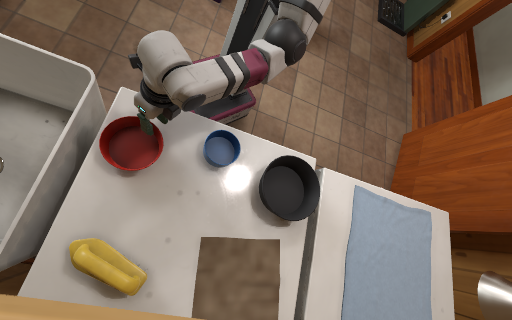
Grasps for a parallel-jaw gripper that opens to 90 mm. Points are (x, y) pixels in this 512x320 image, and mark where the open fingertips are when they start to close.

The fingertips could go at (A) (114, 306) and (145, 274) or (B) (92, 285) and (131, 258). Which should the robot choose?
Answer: B

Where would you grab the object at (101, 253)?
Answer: [[84, 281], [117, 249]]

